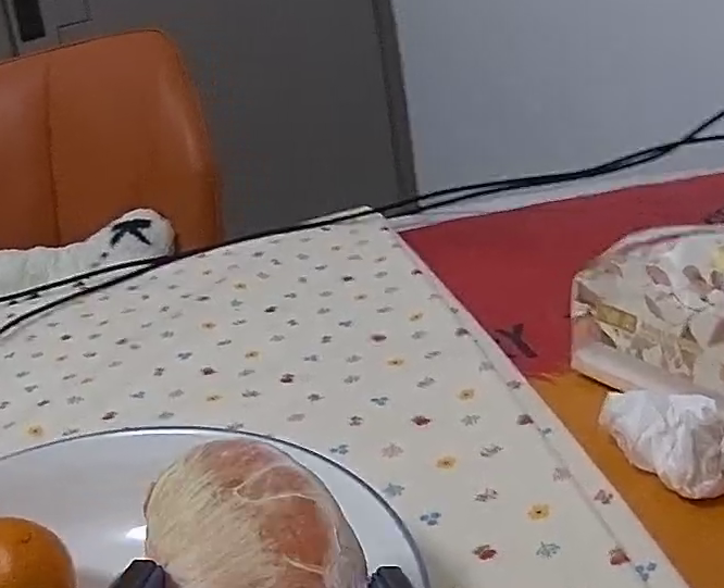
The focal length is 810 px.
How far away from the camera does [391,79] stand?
5.957ft

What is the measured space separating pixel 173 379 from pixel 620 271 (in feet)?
0.734

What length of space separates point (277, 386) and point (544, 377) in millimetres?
125

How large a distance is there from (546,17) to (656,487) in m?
1.040

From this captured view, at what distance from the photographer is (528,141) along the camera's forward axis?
1.342 metres

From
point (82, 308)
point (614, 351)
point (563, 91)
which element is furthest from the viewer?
point (563, 91)

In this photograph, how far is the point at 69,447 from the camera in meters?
0.282

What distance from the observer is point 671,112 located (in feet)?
3.135

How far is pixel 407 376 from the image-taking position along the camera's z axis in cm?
37.6

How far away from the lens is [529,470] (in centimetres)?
29.4

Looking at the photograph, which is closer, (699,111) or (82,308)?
(82,308)

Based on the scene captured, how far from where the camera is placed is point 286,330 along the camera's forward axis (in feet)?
1.446

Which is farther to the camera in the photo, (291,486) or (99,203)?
(99,203)

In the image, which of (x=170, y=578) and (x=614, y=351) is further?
(x=614, y=351)

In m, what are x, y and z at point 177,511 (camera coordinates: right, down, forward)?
(-0.033, 0.039, 0.142)

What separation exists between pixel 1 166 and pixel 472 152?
3.031 ft

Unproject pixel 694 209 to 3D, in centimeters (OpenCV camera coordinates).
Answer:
(24.0, -6.5, 55.3)

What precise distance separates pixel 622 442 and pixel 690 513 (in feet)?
0.135

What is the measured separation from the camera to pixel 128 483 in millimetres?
276

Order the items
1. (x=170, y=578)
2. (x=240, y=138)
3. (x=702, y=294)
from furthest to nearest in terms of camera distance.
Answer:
(x=240, y=138) > (x=702, y=294) > (x=170, y=578)

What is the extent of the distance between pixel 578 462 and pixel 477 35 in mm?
1245

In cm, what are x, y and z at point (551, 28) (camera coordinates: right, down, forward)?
(29.2, -40.5, 117.1)

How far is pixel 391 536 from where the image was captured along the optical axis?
0.220 meters
